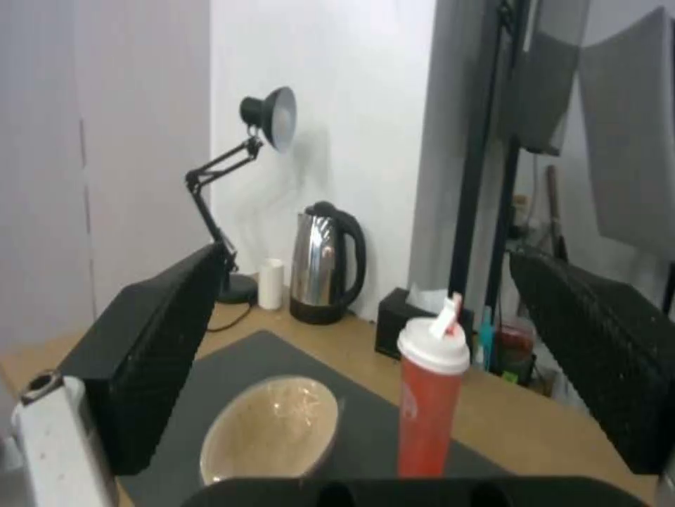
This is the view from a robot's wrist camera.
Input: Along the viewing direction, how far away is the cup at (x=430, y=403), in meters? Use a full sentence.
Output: The image puts the cup at (x=430, y=403) at a depth of 0.407 metres.
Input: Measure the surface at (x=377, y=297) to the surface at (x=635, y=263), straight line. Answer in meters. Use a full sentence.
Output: Taking depth into account, the surface at (x=377, y=297) and the surface at (x=635, y=263) are 2.471 metres apart.
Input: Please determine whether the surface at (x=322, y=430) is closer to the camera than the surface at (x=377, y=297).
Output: yes
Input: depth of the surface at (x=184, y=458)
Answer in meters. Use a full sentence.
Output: The z-distance from the camera to the surface at (x=184, y=458) is 0.496 metres.
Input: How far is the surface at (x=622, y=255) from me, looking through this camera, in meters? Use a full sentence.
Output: From where the picture was taken, the surface at (x=622, y=255) is about 2.447 metres away.
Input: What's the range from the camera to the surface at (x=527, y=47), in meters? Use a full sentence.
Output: In camera coordinates, the surface at (x=527, y=47) has a depth of 0.622 metres.
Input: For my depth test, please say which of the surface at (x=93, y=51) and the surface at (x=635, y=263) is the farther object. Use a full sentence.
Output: In terms of distance to the camera, between the surface at (x=93, y=51) and the surface at (x=635, y=263) the larger belongs to the surface at (x=635, y=263).
